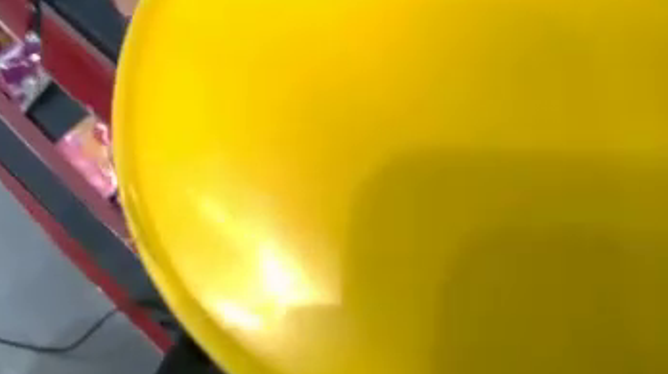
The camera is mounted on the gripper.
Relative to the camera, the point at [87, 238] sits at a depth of 118.9 cm.
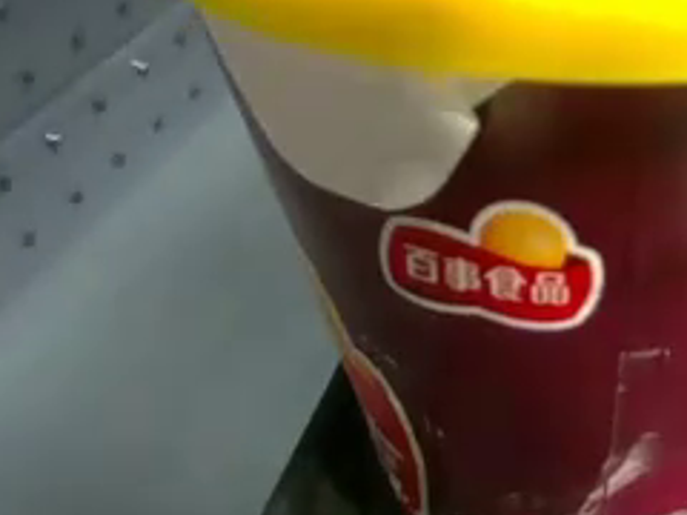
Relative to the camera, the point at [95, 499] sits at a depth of 29.3 cm.
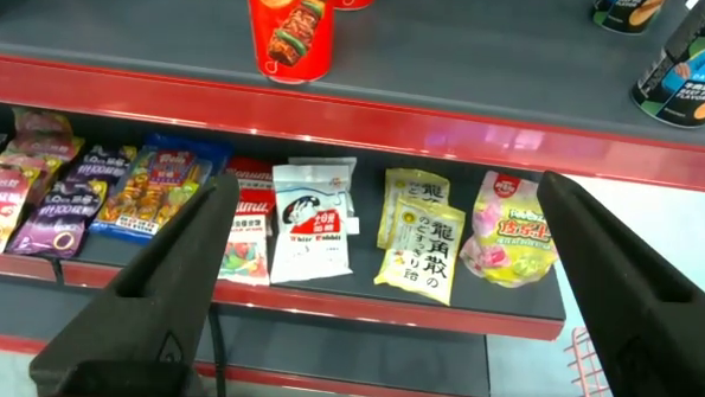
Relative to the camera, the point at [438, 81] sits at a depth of 35.0 cm.
